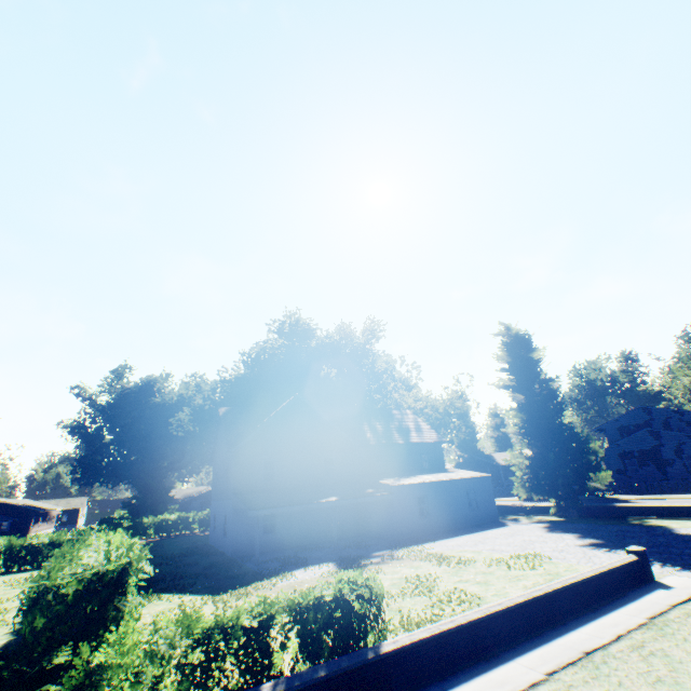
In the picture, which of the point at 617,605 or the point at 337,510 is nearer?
the point at 617,605

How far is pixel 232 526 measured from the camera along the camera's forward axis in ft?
77.6

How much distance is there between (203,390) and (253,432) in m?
40.5

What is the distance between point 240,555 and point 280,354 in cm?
3161

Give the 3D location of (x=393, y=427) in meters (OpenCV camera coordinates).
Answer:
(4.88, 8.28, 35.09)

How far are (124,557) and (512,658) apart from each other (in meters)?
8.23

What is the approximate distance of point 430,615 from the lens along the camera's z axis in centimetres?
999

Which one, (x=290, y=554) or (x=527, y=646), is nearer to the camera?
(x=527, y=646)

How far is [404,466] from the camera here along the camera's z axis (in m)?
31.7

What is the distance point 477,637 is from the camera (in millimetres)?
7598

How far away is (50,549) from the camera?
89.6 feet

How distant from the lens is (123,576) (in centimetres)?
667

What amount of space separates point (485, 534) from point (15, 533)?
6671cm

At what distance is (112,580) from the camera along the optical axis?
646cm

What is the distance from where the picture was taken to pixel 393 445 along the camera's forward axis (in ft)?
105

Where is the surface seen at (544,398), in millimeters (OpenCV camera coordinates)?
(15801, 4239, 27406)

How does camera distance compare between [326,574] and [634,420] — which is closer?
[326,574]

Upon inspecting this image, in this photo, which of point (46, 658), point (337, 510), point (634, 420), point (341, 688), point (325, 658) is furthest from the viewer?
point (634, 420)

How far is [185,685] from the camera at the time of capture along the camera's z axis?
627 centimetres

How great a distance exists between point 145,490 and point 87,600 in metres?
67.0

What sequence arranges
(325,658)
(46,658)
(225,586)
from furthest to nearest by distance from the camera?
(225,586) → (325,658) → (46,658)

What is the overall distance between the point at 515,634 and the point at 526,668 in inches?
52.4

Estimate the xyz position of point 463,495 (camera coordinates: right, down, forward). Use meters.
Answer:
(9.40, 11.89, 27.47)
